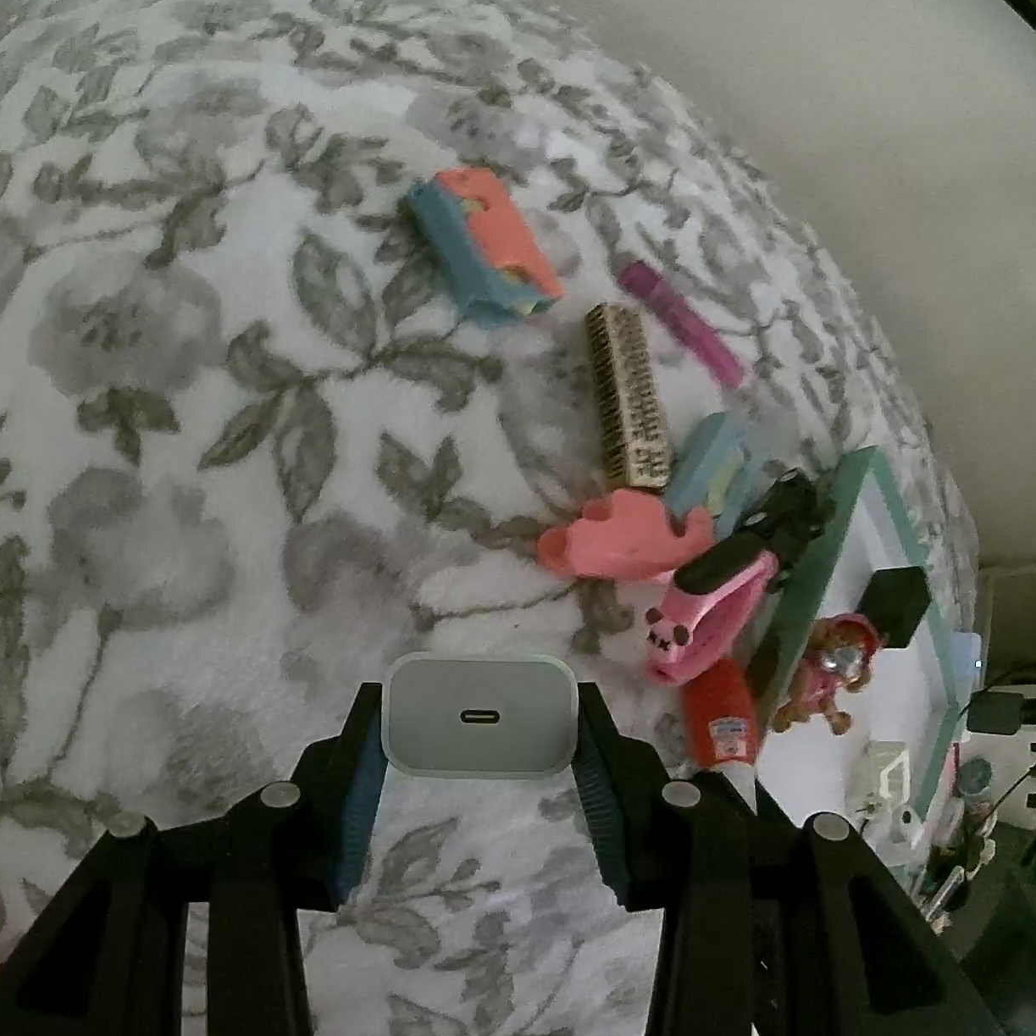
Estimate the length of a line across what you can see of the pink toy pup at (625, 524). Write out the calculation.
Physical size ≈ 3.2 cm
Edges: (624, 580), (626, 489)
Size in pixels = sqrt((626 - 624)^2 + (580 - 489)^2) = 91 px
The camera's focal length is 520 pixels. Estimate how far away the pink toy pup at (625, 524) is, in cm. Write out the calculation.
Distance from the camera = focal length * physical size / size in pixels = 520 * 3.2 / 91 = 18.3 cm
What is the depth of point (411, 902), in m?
0.149
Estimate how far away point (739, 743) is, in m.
0.163
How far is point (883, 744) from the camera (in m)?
0.258
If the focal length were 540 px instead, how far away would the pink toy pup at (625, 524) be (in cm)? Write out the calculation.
Distance from the camera = focal length * physical size / size in pixels = 540 * 3.2 / 91 = 19.0 cm
